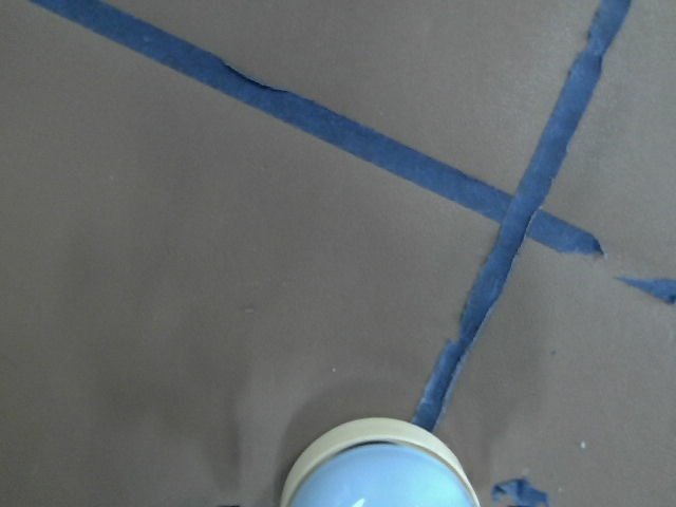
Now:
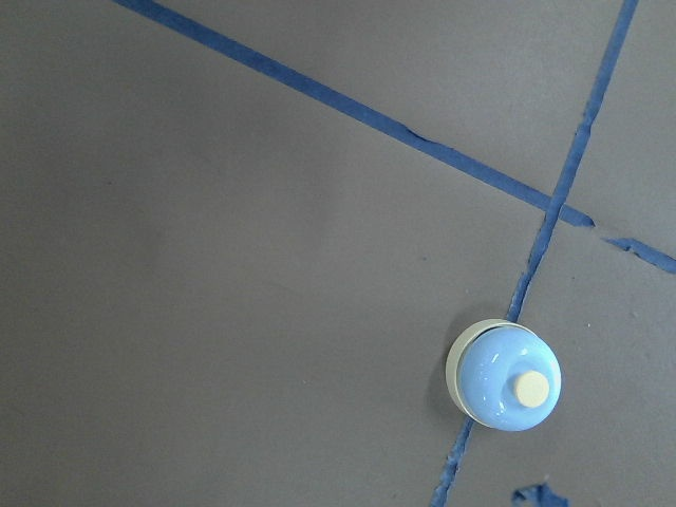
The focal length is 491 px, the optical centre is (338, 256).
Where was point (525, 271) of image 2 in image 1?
[453, 337]
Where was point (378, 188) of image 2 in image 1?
[169, 175]
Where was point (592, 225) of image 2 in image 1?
[597, 251]
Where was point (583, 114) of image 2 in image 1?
[587, 36]
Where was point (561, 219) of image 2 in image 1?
[532, 237]
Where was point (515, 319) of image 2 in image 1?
[431, 426]
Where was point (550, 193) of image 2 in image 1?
[512, 189]
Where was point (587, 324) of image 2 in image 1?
[580, 444]
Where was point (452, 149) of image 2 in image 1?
[314, 103]
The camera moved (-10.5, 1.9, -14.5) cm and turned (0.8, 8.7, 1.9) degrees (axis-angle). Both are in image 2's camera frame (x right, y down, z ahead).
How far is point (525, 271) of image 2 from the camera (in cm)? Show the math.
Same point in image 1: (453, 337)
Lens distortion: small
Without the rotation = (453, 337) rotated by (-0.8, -8.7, -1.9) degrees = (379, 339)
Disparity in x = 379 - 525 = -146 px
Pixels from centre = 379 - 338 = 41 px
Depth = (focal length × move right - pixels from centre × move ahead) / disparity = (491 × (-10.5) - 41 × (-14.5)) / (-146) = (-5155.5 - (-594.5)) / (-146) = -4561 / (-146) = 31.2 cm
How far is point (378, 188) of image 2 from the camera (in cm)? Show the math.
Same point in image 1: (169, 175)
Lens distortion: small
Without the rotation = (169, 175) rotated by (-0.8, -8.7, -1.9) degrees = (78, 184)
Disparity in x = 78 - 378 = -300 px
Pixels from centre = 78 - 338 = -260 px
Depth = (focal length × move right - pixels from centre × move ahead) / disparity = (491 × (-10.5) - (-260) × (-14.5)) / (-300) = (-5155.5 - 3770) / (-300) = -8925.5 / (-300) = 29.8 cm
